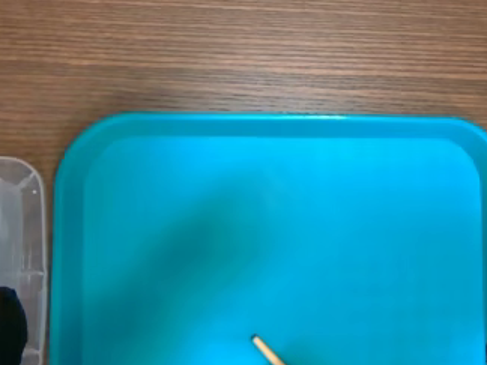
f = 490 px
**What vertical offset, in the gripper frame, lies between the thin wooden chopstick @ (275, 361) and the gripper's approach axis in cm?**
19.3 cm down.

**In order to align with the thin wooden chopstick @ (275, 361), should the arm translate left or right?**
Right.

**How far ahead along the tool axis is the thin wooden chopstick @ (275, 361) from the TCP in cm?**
14.9 cm.

